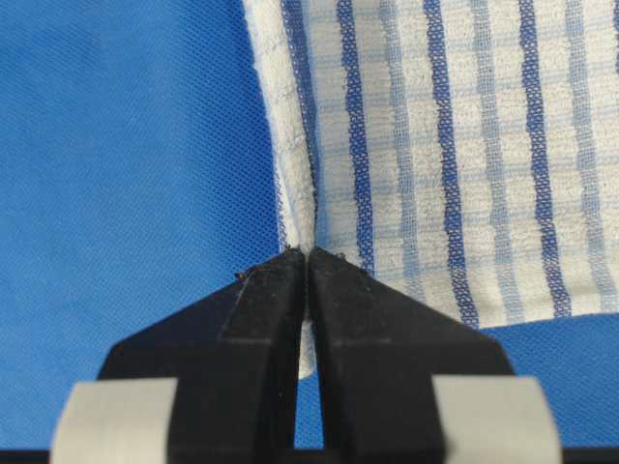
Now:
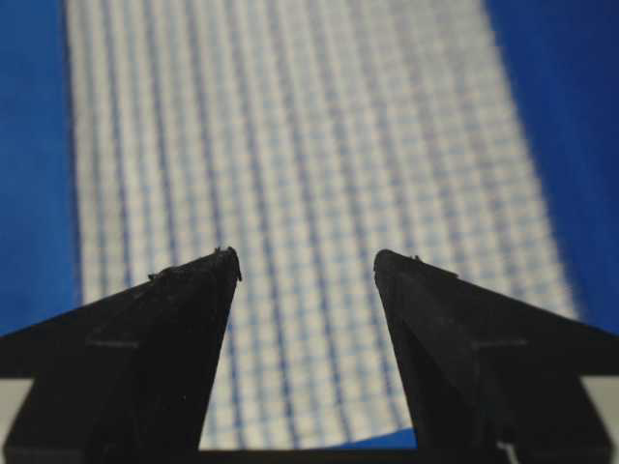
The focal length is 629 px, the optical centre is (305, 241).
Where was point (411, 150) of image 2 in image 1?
out of view
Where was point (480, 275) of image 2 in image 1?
out of view
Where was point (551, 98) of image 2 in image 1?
out of view
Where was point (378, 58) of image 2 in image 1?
out of view
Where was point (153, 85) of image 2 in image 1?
out of view
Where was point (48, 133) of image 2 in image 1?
out of view
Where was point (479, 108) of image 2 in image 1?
out of view
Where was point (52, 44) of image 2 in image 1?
out of view
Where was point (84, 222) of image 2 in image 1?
out of view
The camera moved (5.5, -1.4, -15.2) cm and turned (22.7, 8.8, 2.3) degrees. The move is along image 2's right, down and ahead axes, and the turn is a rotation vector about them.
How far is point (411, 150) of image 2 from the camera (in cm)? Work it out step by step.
In image 1: out of view, so can't triangulate
Depth ≈ 38.5 cm
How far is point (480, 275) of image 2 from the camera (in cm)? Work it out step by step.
In image 1: out of view, so can't triangulate
Depth ≈ 36.2 cm
